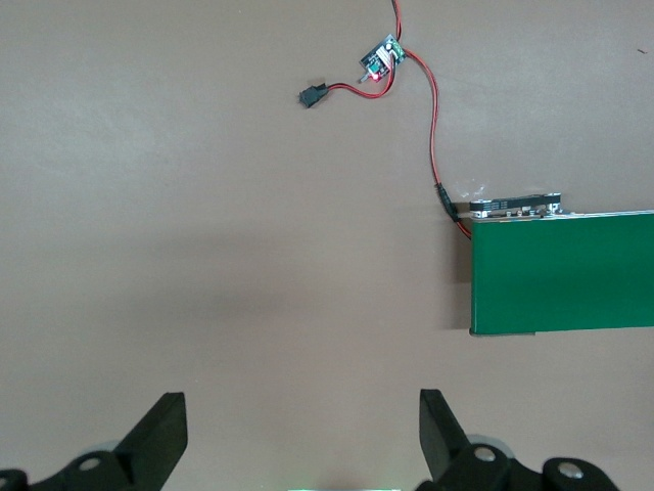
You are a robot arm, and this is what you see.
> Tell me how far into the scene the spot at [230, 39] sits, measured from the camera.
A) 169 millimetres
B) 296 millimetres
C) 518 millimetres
C
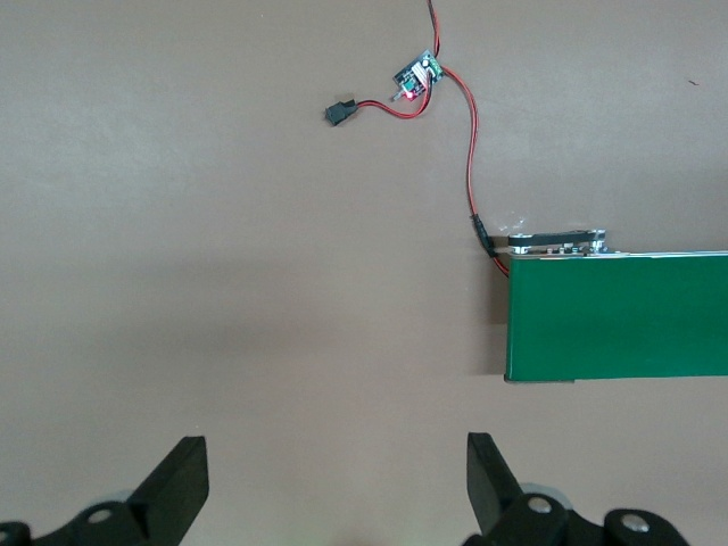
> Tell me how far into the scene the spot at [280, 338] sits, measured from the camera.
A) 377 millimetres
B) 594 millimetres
B
